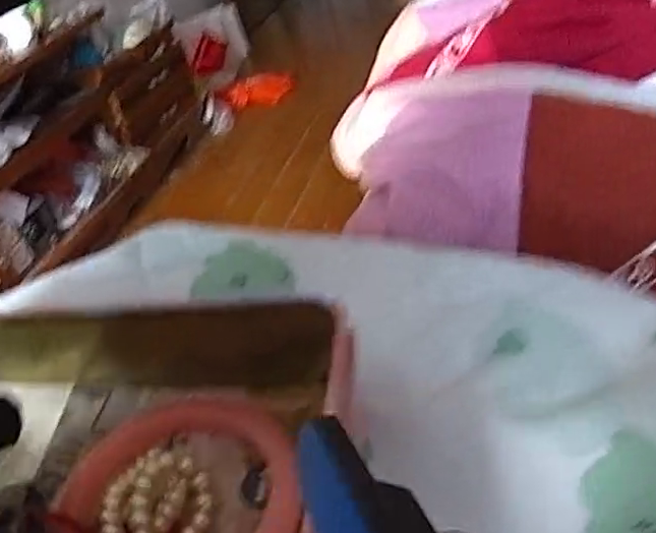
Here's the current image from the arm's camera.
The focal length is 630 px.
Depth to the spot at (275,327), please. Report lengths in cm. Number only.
18.6
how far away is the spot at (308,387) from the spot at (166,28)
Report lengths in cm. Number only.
179.6
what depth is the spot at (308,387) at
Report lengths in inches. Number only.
7.8
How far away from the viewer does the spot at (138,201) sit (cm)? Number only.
164.3
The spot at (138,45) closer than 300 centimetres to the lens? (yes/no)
yes
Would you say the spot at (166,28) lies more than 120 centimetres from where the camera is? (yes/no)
yes
